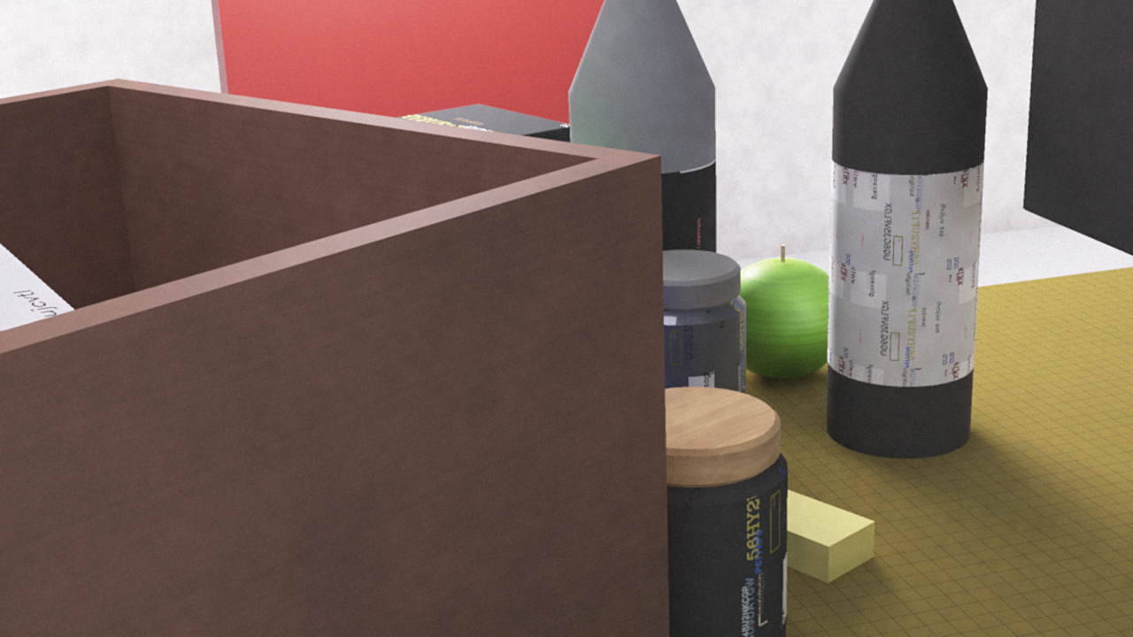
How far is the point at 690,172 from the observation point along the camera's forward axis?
0.758 metres

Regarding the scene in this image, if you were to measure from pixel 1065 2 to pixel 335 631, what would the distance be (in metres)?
0.471

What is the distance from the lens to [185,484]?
13.81 inches

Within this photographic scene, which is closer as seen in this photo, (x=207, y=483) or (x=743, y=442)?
(x=207, y=483)

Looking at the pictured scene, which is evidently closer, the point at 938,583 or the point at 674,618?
the point at 674,618

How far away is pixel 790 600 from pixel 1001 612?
0.087 meters

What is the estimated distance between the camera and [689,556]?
1.783 feet

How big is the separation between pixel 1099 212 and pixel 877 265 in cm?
11.2

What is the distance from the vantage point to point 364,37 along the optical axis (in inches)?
77.87

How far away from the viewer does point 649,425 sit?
1.599 feet

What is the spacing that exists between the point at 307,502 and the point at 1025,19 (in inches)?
128.97

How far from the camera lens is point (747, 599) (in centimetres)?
55.4

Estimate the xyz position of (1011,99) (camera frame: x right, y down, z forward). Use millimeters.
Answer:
(1018, -502, 3432)

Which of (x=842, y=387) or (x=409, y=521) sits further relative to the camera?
(x=842, y=387)

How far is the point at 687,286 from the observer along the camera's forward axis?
68.4cm

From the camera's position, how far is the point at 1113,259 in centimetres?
328.7

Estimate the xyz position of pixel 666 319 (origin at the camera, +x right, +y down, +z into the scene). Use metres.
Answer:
(0.046, 0.001, 0.690)

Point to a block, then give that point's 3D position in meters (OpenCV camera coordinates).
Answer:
[826, 538], at (0.114, 0.096, 0.656)
